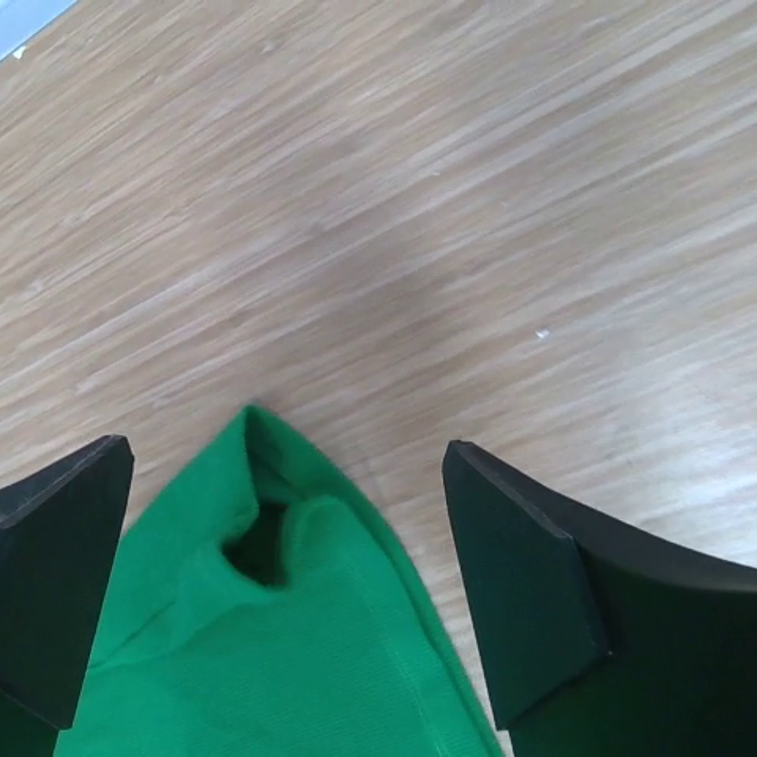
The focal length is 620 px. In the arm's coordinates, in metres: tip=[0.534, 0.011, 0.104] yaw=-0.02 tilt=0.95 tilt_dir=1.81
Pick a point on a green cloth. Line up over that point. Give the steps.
Green cloth: at (268, 623)
Where the gripper would land: (364, 432)
Gap right in the picture ≈ -0.037 m
Gap up in the picture ≈ -0.076 m
Picture right, in the arm's axes = (cos(yaw), sin(yaw)) = (cos(-0.02), sin(-0.02)) = (1.000, -0.020)
Picture up, in the arm's axes = (-sin(yaw), cos(yaw)) = (0.020, 1.000)
Move = gap right × picture right + gap up × picture up = -0.037 × (1.000, -0.020) + (-0.076) × (0.020, 1.000) = (-0.039, -0.075) m
Target = tip + move = (0.534, 0.011) + (-0.039, -0.075) = (0.495, -0.064) m
Distance to move = √((-0.039)² + (-0.075)²) = 0.085 m
Lined up to begin with (within 0.02 m)? 0.085 ≥ 0.02, so no
